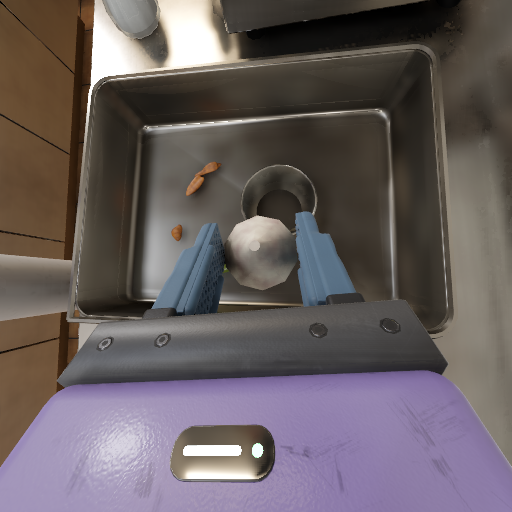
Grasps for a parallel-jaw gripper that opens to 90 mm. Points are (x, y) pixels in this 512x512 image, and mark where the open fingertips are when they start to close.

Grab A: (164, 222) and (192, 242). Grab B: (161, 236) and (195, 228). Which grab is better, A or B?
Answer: B

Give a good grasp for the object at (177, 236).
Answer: [[165, 234], [191, 231]]

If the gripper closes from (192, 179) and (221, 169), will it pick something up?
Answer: No

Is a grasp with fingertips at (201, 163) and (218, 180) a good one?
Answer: Yes

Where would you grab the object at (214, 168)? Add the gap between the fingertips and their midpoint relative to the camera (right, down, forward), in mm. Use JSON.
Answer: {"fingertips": [[193, 169], [213, 188]], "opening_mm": 38, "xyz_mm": [-68, -99, 292]}

